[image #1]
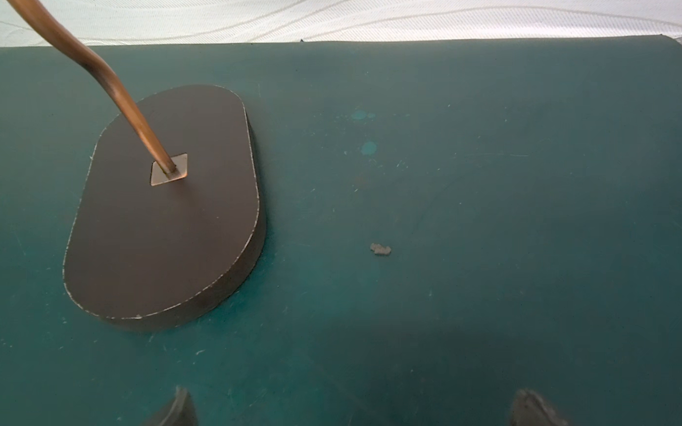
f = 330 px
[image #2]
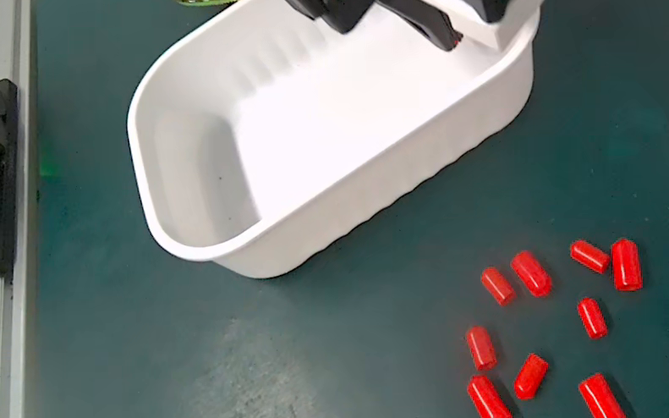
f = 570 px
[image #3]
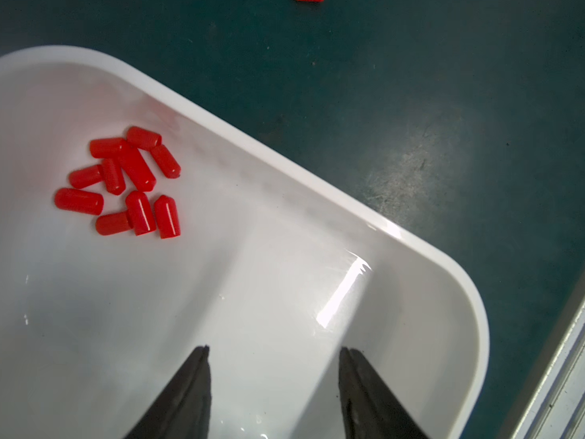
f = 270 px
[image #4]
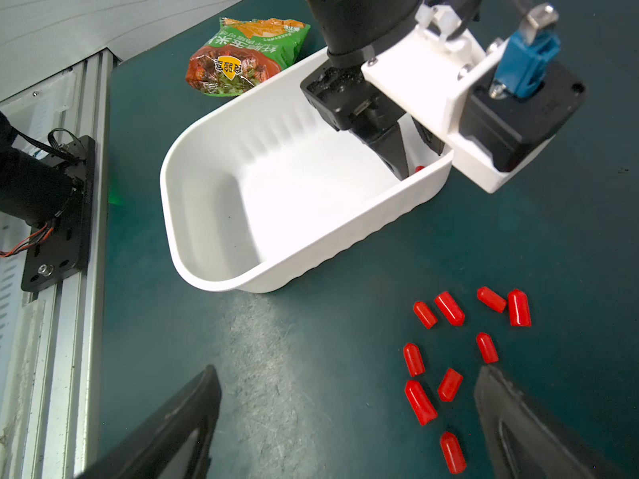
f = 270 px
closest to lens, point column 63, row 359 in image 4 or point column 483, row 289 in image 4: Point column 483, row 289 in image 4.
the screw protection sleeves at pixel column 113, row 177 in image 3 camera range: 14.7 cm.
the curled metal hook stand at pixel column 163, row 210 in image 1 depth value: 22.8 cm.
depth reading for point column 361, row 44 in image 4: 13.5 cm.
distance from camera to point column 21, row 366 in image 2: 41.6 cm.
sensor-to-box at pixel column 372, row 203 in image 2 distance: 33.2 cm.
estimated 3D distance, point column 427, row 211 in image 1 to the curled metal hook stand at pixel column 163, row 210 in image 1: 18.3 cm.
